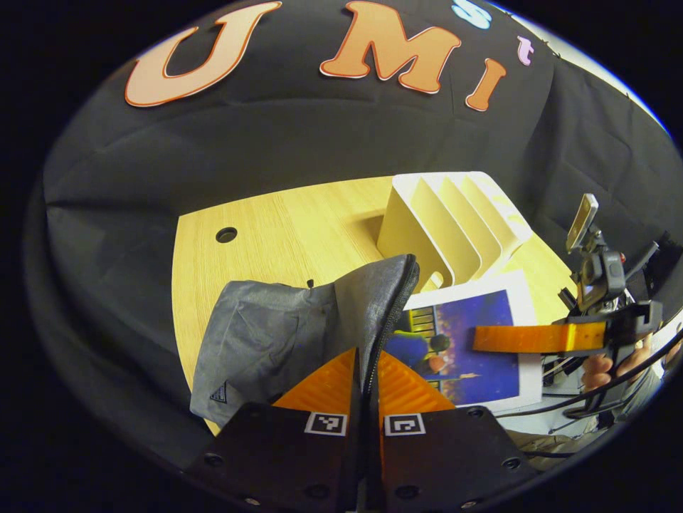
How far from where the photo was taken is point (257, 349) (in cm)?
30.8

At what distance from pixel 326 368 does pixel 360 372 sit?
1.8 centimetres

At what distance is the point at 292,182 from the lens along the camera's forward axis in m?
0.646

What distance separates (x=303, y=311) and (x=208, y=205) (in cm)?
46.1

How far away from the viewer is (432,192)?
0.418m

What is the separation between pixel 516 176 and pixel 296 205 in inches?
49.79

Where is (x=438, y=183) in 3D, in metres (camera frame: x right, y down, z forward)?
(0.227, -0.200, 0.481)

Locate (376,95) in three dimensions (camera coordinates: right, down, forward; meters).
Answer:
(0.081, -0.491, 0.462)

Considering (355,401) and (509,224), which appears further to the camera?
(509,224)

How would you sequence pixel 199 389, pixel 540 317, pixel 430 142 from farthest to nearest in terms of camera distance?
pixel 430 142, pixel 540 317, pixel 199 389

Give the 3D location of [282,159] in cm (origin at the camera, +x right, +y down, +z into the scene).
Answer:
(-16.6, -29.6, 55.5)

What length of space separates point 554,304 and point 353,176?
2.629ft

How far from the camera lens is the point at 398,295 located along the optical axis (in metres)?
0.134

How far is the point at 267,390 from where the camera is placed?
0.264m

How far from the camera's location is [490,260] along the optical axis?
0.418 m

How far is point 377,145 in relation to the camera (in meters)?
0.630

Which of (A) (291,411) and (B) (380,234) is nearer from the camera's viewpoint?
(A) (291,411)

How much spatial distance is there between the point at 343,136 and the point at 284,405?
0.664 meters

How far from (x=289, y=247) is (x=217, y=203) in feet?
0.946

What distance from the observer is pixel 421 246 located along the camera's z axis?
383 millimetres

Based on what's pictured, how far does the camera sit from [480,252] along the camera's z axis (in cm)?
43.9

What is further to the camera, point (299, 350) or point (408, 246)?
point (408, 246)

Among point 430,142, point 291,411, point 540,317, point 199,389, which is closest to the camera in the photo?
point 291,411
